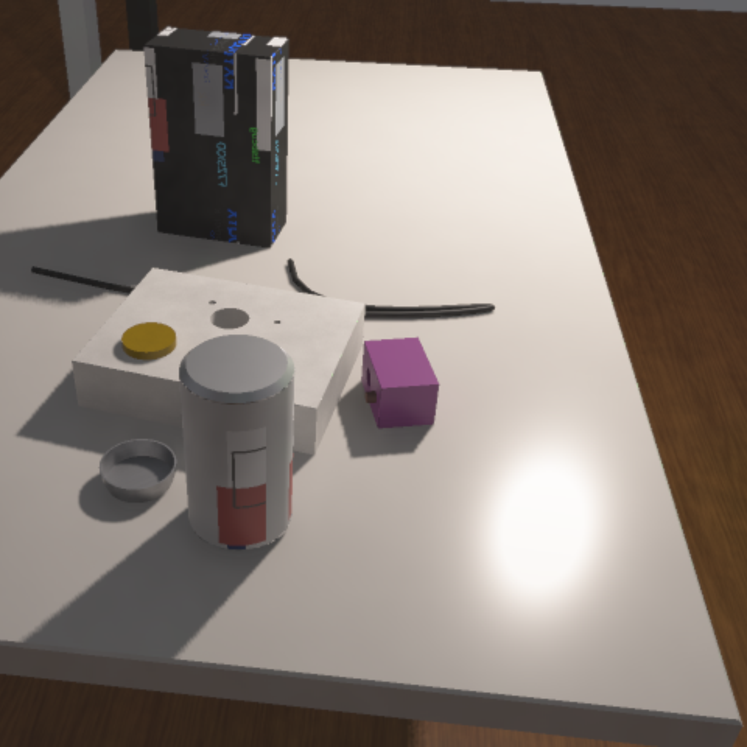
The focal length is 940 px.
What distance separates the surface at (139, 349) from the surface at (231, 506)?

0.170 m

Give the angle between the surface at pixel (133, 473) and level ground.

0°

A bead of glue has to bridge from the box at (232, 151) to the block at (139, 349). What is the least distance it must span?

0.134 m

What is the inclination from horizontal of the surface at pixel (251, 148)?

90°

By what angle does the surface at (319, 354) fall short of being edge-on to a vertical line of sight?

90°

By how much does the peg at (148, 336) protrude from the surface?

0.007 m

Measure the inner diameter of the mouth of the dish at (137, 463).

0.048 m

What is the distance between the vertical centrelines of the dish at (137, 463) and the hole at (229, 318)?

0.150 m

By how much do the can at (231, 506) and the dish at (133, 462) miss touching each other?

0.019 m

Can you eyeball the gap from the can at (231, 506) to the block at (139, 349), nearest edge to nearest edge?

0.041 m

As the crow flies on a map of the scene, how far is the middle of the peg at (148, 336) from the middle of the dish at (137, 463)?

0.103 m

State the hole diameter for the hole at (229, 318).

0.031 m

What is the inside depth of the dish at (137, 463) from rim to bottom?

0.012 m

